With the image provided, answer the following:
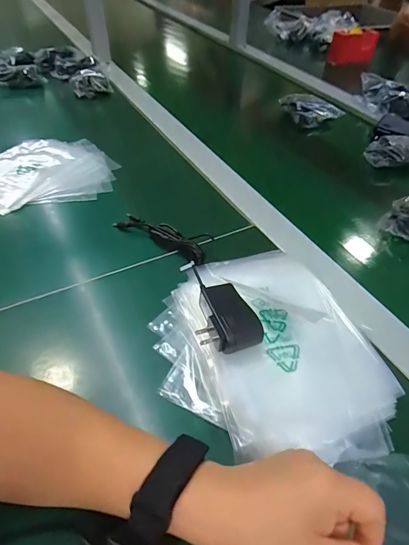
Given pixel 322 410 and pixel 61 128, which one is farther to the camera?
pixel 61 128

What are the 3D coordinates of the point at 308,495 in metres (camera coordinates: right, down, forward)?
(0.061, 0.129, 0.209)

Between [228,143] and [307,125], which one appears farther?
[228,143]

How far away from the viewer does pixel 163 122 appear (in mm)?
1112

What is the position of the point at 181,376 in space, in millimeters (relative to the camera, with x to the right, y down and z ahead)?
(-23, 102, 353)

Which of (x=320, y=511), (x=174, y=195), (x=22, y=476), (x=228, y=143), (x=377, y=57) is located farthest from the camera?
(x=228, y=143)

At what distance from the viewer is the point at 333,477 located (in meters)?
0.21

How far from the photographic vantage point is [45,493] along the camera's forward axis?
0.820ft

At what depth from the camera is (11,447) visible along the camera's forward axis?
246 millimetres

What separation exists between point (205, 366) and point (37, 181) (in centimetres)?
40.5

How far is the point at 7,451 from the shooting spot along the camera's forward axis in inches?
9.66

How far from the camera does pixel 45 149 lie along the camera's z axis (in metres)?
0.62

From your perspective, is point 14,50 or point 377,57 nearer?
point 14,50

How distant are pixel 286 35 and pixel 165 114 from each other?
509 millimetres

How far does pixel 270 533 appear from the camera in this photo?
20.5 cm

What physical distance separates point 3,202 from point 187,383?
40.3 centimetres

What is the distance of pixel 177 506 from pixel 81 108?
2.913 ft

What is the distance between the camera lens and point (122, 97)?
861mm

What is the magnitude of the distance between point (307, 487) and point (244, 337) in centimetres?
15.0

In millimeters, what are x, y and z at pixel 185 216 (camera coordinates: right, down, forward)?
(-41, -123, 787)

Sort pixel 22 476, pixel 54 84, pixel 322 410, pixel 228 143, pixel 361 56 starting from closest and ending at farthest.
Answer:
pixel 22 476
pixel 322 410
pixel 54 84
pixel 361 56
pixel 228 143

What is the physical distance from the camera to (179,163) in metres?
0.69

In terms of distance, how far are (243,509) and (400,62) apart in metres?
1.49
